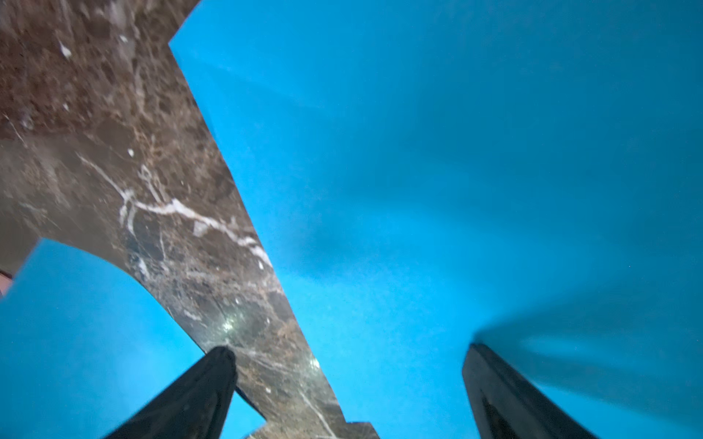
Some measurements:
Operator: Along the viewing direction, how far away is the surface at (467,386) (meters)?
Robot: The depth is 0.100 meters.
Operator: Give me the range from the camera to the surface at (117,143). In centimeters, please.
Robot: Its depth is about 13.9 centimeters.
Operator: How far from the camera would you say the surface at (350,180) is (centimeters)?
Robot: 8.9 centimeters from the camera.
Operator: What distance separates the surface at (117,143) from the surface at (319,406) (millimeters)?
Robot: Around 183 millimeters.
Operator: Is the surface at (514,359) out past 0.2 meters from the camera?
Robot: no
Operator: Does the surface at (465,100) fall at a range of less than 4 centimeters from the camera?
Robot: no
